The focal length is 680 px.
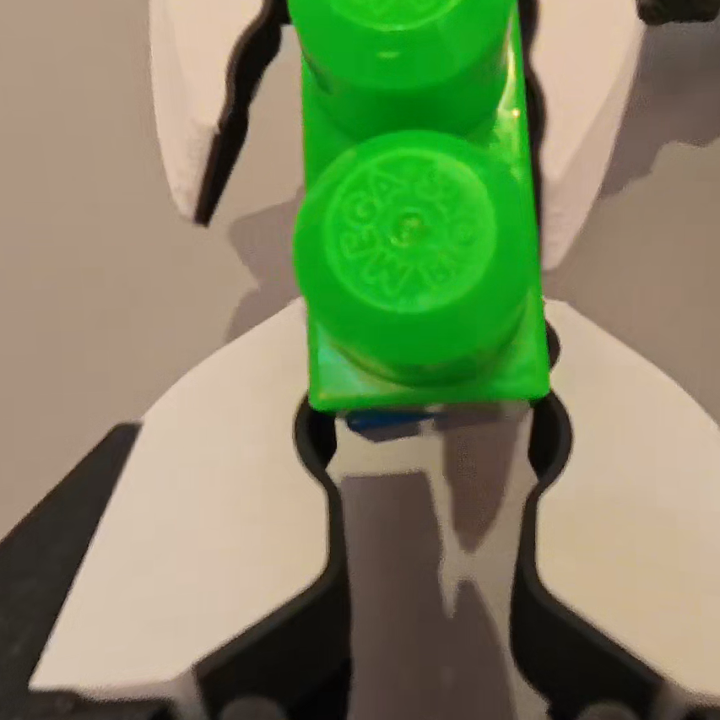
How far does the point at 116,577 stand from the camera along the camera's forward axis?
7.5 cm

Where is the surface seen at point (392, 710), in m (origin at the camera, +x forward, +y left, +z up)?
(0.221, -0.012, -0.113)

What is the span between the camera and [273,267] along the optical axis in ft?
0.947

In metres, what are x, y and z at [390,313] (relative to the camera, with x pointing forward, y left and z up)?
(0.069, -0.004, 0.005)

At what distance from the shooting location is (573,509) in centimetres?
7.8

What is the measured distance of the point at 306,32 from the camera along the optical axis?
3.15 inches

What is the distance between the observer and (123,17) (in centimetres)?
34.3

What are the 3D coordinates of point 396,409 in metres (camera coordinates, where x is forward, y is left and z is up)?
(0.095, -0.006, -0.007)

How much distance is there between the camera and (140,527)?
81 millimetres

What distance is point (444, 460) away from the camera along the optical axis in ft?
0.842

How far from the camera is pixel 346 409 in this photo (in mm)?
91

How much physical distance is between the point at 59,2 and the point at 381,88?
331 millimetres

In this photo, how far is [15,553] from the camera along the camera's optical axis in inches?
3.10
